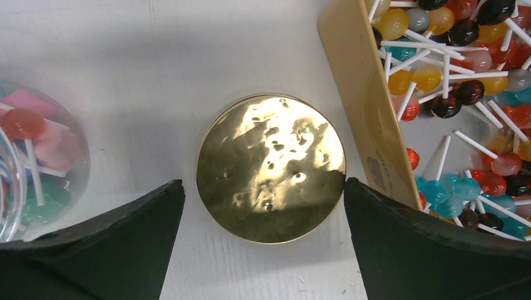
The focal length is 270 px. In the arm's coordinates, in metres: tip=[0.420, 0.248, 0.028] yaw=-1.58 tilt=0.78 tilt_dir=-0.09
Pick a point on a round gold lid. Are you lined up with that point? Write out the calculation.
Round gold lid: pixel (270, 176)
Where the gripper would land if lowered vertically: (263, 184)
Error right in the image ≈ 0.003 m
Error up in the image ≈ 0.005 m
Image right, in the arm's axes = (cos(yaw), sin(yaw)) = (cos(-1.58), sin(-1.58)) = (-0.009, -1.000)
Image up, in the arm's axes = (-sin(yaw), cos(yaw)) = (1.000, -0.009)
Move = error right × image right + error up × image up = 0.003 × (-0.009, -1.000) + 0.005 × (1.000, -0.009) = (0.005, -0.003) m
Goal = tip + move = (0.420, 0.248) + (0.005, -0.003) = (0.425, 0.245) m
Distance to move = √(0.005² + (-0.003)²) = 0.006 m
Lined up (within 0.02 m)? 0.006 < 0.02, so yes
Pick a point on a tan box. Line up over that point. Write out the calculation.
Tan box: pixel (345, 30)
Where the gripper would land if lowered vertically: (263, 184)
Error right in the image ≈ 0.035 m
Error up in the image ≈ 0.074 m
Image right, in the arm's axes = (cos(yaw), sin(yaw)) = (cos(-1.58), sin(-1.58)) = (-0.009, -1.000)
Image up, in the arm's axes = (-sin(yaw), cos(yaw)) = (1.000, -0.009)
Move = error right × image right + error up × image up = 0.035 × (-0.009, -1.000) + 0.074 × (1.000, -0.009) = (0.074, -0.036) m
Goal = tip + move = (0.420, 0.248) + (0.074, -0.036) = (0.494, 0.212) m
Distance to move = √(0.074² + (-0.036)²) = 0.082 m
Already lined up (within 0.02 m)? 0.082 ≥ 0.02, so no
